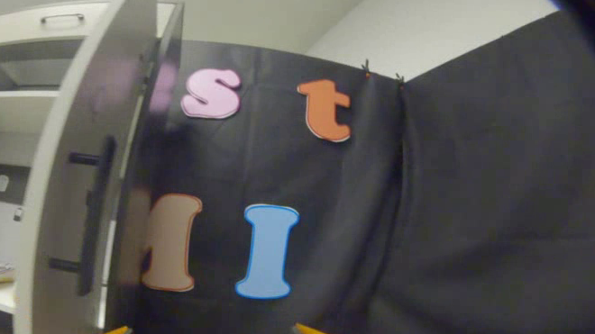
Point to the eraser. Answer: I can't answer that: there isn't an eraser in the photo.
Tell me the distance from the viewpoint to the black cloth wall seen at [442, 241]. Use cm. Tell me briefly. Answer: Close to 77.6cm.
